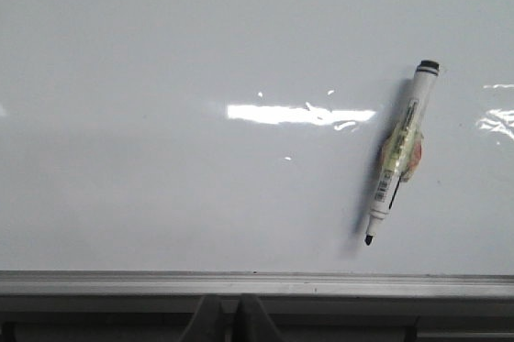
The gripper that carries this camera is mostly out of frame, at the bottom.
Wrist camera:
Tell me the distance from the viewpoint to the marker located at (398, 148).
=> roughly 0.319 m
Where's the marker located at (398, 148) relative to the claw, left or right?
=> right
